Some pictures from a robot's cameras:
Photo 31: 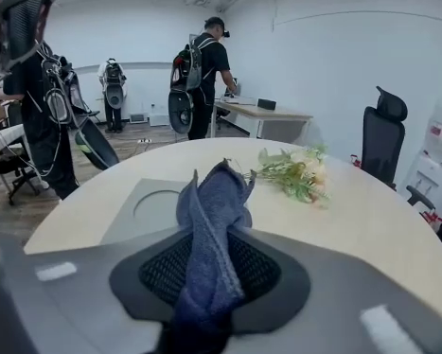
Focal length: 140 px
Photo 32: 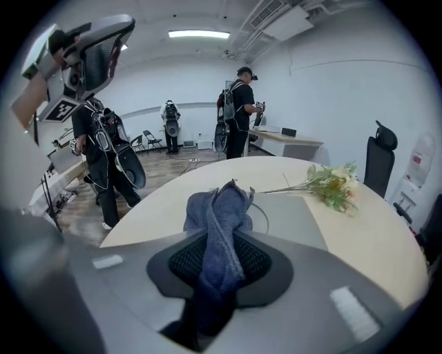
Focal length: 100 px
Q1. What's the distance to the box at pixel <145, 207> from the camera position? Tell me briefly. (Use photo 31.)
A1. It's about 19.2 cm away.

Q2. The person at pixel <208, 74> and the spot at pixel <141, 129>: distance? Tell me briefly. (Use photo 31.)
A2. I get 224.6 cm.

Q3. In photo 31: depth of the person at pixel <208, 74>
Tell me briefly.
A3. It's about 114.8 cm away.

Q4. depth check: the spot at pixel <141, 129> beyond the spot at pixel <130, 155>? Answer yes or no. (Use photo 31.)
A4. yes

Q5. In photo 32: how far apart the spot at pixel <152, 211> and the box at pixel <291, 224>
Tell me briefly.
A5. That's roughly 27.7 cm.

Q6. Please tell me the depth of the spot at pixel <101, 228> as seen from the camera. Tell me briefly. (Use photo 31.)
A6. 19.7 cm from the camera.

